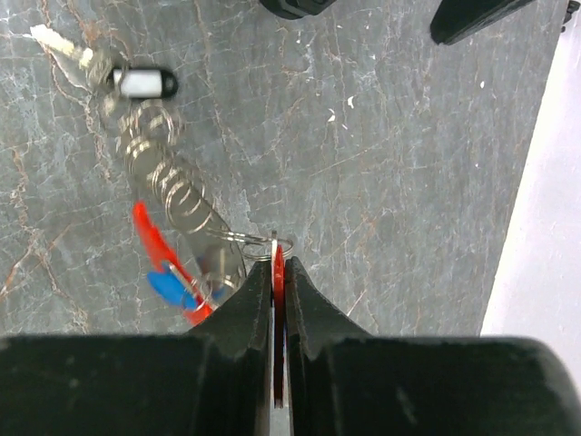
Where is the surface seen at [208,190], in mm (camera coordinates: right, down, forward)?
(-64, -21, 303)

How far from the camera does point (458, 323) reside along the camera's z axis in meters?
0.595

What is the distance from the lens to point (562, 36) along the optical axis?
0.536m

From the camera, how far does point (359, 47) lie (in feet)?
1.137

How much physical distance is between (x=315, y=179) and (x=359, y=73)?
103 mm

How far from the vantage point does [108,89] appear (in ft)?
0.809

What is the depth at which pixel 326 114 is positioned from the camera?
1.138 feet

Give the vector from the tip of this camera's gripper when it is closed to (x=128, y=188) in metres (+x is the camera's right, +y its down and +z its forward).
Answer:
(-0.108, -0.038, 0.121)

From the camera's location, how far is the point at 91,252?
10.57 inches

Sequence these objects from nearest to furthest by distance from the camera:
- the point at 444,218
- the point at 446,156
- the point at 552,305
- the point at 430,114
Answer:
the point at 430,114
the point at 446,156
the point at 444,218
the point at 552,305

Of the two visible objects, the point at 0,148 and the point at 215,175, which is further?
the point at 215,175

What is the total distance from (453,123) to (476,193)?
0.381ft

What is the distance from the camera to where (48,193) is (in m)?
0.244

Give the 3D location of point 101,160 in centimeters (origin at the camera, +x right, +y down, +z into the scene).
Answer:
(-12.5, -3.8, 25.6)

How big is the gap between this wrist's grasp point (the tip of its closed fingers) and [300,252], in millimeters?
228

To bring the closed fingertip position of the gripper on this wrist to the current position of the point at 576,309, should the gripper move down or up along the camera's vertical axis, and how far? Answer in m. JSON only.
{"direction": "down", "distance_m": 0.110}

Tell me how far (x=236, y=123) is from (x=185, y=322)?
0.168 metres

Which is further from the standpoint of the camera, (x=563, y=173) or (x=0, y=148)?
(x=563, y=173)

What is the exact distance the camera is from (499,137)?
510mm

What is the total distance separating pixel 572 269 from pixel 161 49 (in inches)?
23.34

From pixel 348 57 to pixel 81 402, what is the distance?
13.95 inches

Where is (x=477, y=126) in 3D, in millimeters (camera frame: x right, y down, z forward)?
(226, -110, 477)

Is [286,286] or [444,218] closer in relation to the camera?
[286,286]

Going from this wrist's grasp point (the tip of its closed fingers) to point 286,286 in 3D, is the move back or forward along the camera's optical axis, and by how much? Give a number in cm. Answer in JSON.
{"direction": "back", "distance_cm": 3.9}

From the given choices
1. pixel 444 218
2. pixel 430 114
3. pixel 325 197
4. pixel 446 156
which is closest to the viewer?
pixel 325 197

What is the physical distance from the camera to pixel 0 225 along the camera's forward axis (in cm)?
23.4

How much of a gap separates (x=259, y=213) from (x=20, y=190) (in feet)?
0.564
